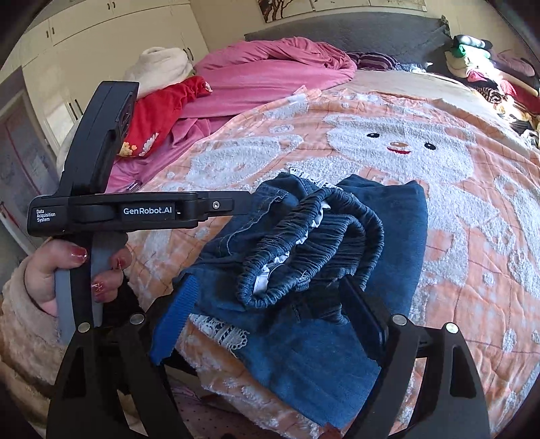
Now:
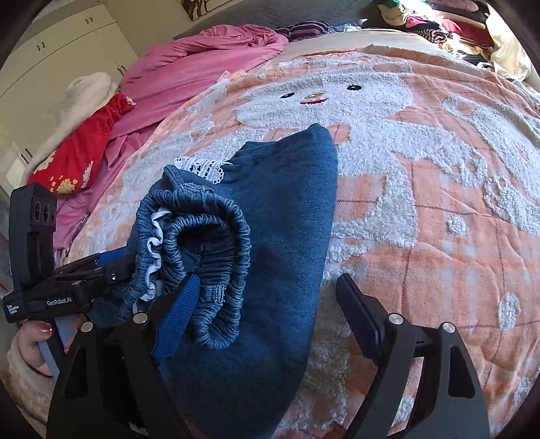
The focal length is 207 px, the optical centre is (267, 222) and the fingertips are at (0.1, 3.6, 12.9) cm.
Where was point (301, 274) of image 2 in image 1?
[405, 290]
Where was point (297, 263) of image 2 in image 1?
[403, 282]
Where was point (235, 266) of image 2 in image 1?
[357, 270]
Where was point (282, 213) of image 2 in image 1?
[391, 246]
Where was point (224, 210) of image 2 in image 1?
[373, 225]
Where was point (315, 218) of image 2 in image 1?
[416, 254]
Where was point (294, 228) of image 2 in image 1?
[401, 259]
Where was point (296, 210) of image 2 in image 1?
[402, 246]
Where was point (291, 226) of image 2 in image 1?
[398, 256]
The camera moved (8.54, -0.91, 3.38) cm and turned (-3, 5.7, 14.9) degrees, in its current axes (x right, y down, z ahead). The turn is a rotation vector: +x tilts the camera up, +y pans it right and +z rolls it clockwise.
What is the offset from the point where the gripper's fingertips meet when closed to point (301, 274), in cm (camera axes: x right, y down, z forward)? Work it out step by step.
In image 1: (405, 290)
Lens distortion: too large to triangulate
Depth by eye ≈ 11.0 cm
Right of the camera = (x − centre x) × depth / focal length = (301 − 267) × 11.0 / 207 = 1.8 cm
Down from the camera = (y − centre y) × depth / focal length = (274 − 222) × 11.0 / 207 = 2.8 cm
From the fingertips = (right, down, depth) − fingertips = (1.8, 2.8, 11.0) − (0.1, 3.6, 12.9) = (1.7, -0.8, -1.9) cm
Is that point where the fingertips would close? maybe
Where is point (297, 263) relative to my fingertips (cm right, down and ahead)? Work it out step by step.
In image 1: (403, 282)
Lens distortion: too large to triangulate
Depth by eye ≈ 11.3 cm
Right of the camera = (x − centre x) × depth / focal length = (297 − 267) × 11.3 / 207 = 1.6 cm
Down from the camera = (y − centre y) × depth / focal length = (263 − 222) × 11.3 / 207 = 2.2 cm
From the fingertips = (right, down, depth) − fingertips = (1.6, 2.2, 11.3) − (0.1, 3.6, 12.9) = (1.5, -1.4, -1.6) cm
Is that point where the fingertips would close? maybe
